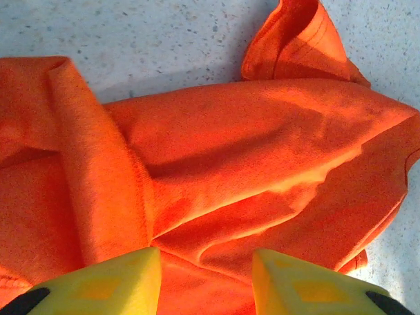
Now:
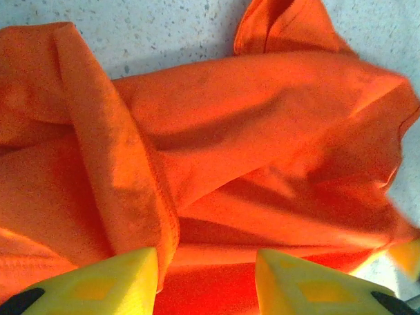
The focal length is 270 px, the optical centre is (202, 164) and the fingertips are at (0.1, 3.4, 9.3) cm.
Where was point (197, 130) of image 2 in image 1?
[197, 157]
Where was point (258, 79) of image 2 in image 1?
[264, 107]
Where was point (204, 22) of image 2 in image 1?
[212, 44]
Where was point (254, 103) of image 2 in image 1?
[259, 132]
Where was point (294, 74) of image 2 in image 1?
[302, 104]
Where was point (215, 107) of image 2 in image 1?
[217, 134]
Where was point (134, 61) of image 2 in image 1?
[139, 85]
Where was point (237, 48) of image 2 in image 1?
[245, 71]
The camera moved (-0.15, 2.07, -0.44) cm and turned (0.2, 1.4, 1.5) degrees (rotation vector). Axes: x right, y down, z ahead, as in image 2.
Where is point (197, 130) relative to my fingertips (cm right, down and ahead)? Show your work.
In image 1: (197, 157)
Lens distortion: small
With the camera's turn undone = (197, 157) rotated by (-0.2, -1.4, -1.5) degrees = (190, 158)
Parallax in y = 158 − 130 = 28 px
Pixels from centre = 158 − 164 = -6 px
Depth = (focal length × move down − pixels from centre × move ahead) ÷ parallax = (270 × 2.07 − (-6) × (-0.44)) ÷ 28 = (558.9 − 2.64) ÷ 28 = 556.26 ÷ 28 = 19.9 cm
Right of the camera = (x − centre x) × depth ÷ focal length = (197 − 202) × 19.9 ÷ 270 = -0.4 cm
Down from the camera = (y − centre y) × depth ÷ focal length = (130 − 164) × 19.9 ÷ 270 = -2.5 cm
From the fingertips = (right, down, depth) − fingertips = (-0.4, -2.5, 19.9) − (0.1, 3.4, 9.3) = (-0.5, -5.9, 10.6) cm
Between the fingers? no
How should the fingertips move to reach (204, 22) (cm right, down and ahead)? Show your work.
In image 1: (212, 44)
Lens distortion: small
With the camera's turn undone = (212, 44) rotated by (-0.2, -1.4, -1.5) degrees = (202, 45)
Parallax in y = 45 − 22 = 23 px
Pixels from centre = 45 − 164 = -119 px
Depth = (focal length × move down − pixels from centre × move ahead) ÷ parallax = (270 × 2.07 − (-119) × (-0.44)) ÷ 23 = (558.9 − 52.36) ÷ 23 = 506.54 ÷ 23 = 22.0 cm
Right of the camera = (x − centre x) × depth ÷ focal length = (204 − 202) × 22.0 ÷ 270 = 0.2 cm
Down from the camera = (y − centre y) × depth ÷ focal length = (22 − 164) × 22.0 ÷ 270 = -11.6 cm
From the fingertips = (right, down, depth) − fingertips = (0.2, -11.6, 22.0) − (0.1, 3.4, 9.3) = (0.1, -15.0, 12.7) cm
Between the fingers? no
